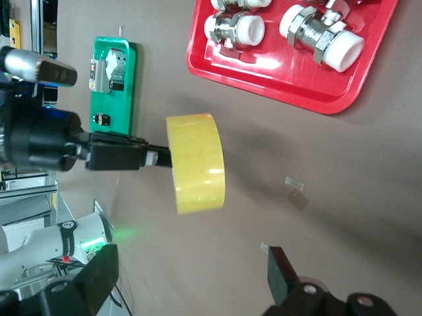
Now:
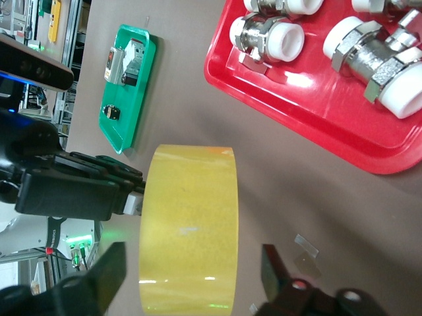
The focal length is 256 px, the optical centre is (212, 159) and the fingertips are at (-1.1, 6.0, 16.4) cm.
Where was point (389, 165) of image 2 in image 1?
[337, 106]
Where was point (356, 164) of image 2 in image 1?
[316, 111]
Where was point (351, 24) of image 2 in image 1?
[296, 10]
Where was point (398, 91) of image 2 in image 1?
[334, 52]
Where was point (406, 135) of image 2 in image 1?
[347, 83]
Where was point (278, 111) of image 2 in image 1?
[254, 85]
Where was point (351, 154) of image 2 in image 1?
[311, 104]
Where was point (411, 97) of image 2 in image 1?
[343, 55]
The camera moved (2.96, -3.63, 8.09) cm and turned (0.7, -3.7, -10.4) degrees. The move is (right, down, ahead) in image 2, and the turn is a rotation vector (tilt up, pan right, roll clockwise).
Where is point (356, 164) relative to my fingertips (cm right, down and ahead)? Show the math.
In image 1: (316, 111)
Lens distortion: small
Without the rotation = (316, 111) rotated by (-0.7, 3.7, 10.4) degrees = (342, 134)
Shift in y = 134 − 164 = -30 px
Pixels from centre = 134 − 159 = -25 px
Depth = (focal length × move down − pixels from centre × move ahead) ÷ shift = (256 × (-3.63) − (-25) × 8.09) ÷ (-30) = (-929.28 − (-202.25)) ÷ (-30) = -727.03 ÷ (-30) = 24.2 cm
Right of the camera ≈ 13.7 cm
Down from the camera ≈ 0.6 cm
Offset = (right, down, depth) − fingertips = (13.7, 0.6, 24.2) − (-1.1, 6.0, 16.4) = (14.8, -5.4, 7.8) cm
If I closed now, would that point be between the fingertips? no
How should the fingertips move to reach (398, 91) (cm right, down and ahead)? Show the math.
In image 1: (334, 52)
Lens distortion: small
Without the rotation = (334, 52) rotated by (-0.7, 3.7, 10.4) degrees = (372, 78)
Shift in x = 372 − 398 = -26 px
Pixels from centre = 372 − 212 = 160 px
Depth = (focal length × move right − pixels from centre × move ahead) ÷ shift = (256 × 2.96 − 160 × 8.09) ÷ (-26) = (757.76 − 1294.4) ÷ (-26) = -536.64 ÷ (-26) = 20.6 cm
Right of the camera ≈ 15.2 cm
Down from the camera ≈ -5.5 cm
Offset = (right, down, depth) − fingertips = (15.2, -5.5, 20.6) − (-1.1, 6.0, 16.4) = (16.3, -11.5, 4.2) cm
If I closed now, would that point be between the fingertips? no
